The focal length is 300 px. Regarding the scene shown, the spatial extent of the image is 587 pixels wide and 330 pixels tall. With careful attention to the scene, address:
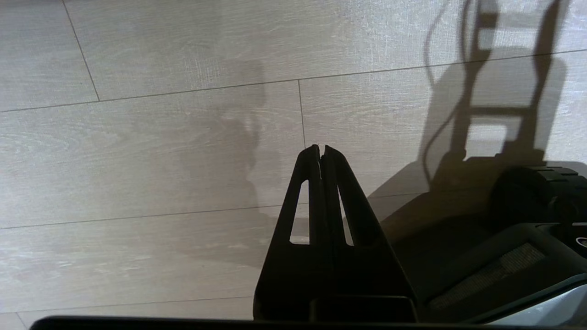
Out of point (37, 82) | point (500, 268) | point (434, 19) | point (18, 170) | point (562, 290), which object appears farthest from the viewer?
point (18, 170)

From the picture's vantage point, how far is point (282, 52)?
396 mm

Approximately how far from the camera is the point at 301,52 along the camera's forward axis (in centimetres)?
39.7

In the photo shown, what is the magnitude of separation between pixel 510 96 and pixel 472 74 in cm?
6.7

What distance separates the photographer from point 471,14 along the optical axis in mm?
375

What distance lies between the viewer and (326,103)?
424mm

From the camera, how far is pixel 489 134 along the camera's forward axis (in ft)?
1.44

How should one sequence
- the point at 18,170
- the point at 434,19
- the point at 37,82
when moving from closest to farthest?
the point at 434,19
the point at 37,82
the point at 18,170

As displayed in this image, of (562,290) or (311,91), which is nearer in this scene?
(562,290)

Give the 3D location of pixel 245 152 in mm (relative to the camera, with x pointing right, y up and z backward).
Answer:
(-76, 24, -456)

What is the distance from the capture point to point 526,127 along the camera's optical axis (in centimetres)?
43.4

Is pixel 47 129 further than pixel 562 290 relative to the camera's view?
Yes

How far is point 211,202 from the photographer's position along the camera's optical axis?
492mm

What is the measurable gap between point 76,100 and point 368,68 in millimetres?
418

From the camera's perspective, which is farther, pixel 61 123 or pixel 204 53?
pixel 61 123

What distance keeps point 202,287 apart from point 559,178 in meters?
0.59

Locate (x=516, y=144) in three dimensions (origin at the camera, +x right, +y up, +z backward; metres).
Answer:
(0.333, 0.035, -0.445)

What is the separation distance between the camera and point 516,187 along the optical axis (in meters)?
0.42

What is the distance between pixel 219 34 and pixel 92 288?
539mm

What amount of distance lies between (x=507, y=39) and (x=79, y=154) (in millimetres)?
636

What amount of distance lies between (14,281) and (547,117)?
0.96 meters

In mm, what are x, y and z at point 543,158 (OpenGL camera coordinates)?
(381, 15, -454)

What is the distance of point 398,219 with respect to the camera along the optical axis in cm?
50.2
